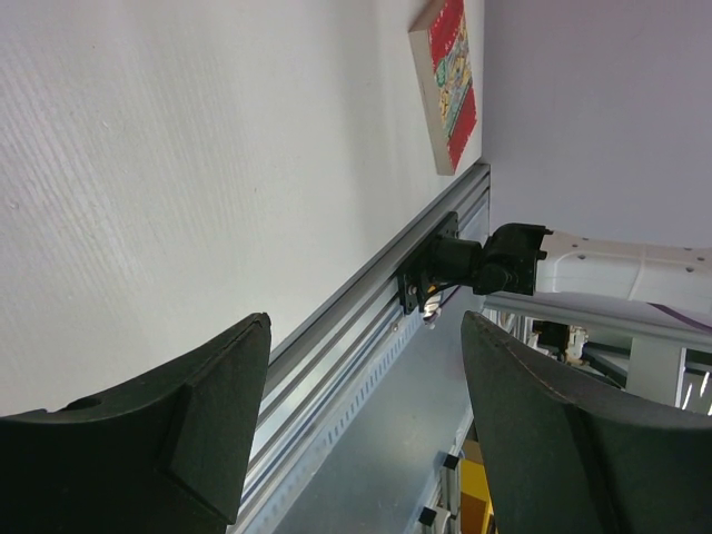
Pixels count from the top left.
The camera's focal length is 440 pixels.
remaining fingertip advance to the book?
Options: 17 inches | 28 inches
17 inches
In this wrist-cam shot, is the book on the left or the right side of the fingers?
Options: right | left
right
